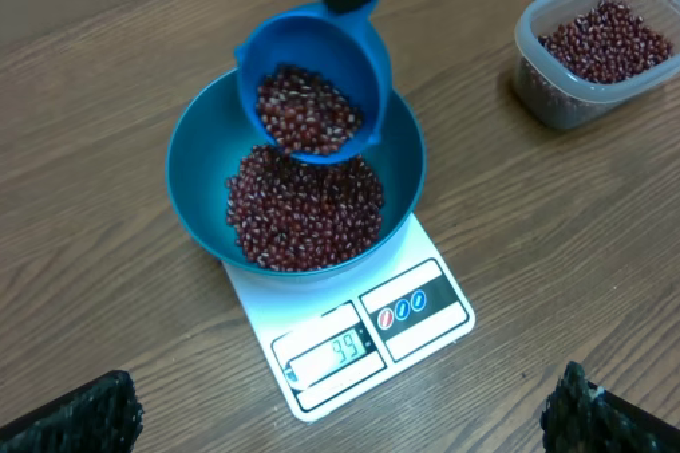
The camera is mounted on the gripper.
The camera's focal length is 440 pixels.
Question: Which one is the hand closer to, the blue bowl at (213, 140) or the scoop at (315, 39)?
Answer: scoop

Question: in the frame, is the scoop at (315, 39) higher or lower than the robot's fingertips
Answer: higher

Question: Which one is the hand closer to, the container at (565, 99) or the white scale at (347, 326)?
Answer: white scale

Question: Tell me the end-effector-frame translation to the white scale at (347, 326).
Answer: 0.2 cm to the left, 12.7 cm down and 19.3 cm forward

